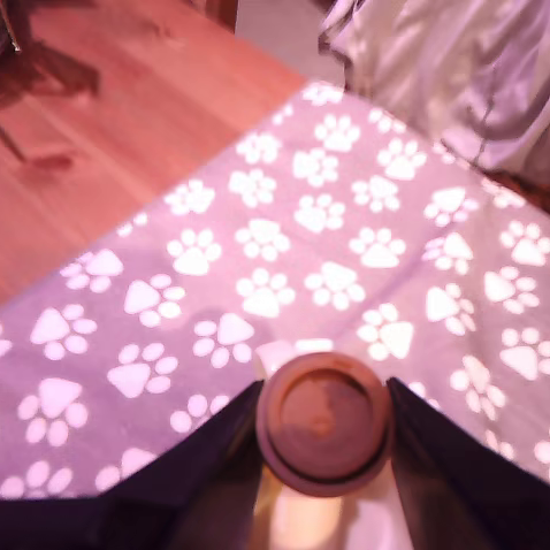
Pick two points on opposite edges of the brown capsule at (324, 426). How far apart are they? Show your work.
Actual size ≈ 3.0 cm
Opposite edges: (324, 352), (324, 496)
Size in pixels = 496 - 352 = 144 px
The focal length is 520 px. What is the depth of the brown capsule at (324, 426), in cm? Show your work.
Depth = focal length * actual size / size in pixels = 520 * 3.0 / 144 = 10.8 cm
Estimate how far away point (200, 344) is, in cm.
27.6
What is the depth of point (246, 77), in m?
0.419
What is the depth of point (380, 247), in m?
0.322
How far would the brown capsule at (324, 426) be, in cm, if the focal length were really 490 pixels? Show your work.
Depth = focal length * actual size / size in pixels = 490 * 3.0 / 144 = 10.2 cm
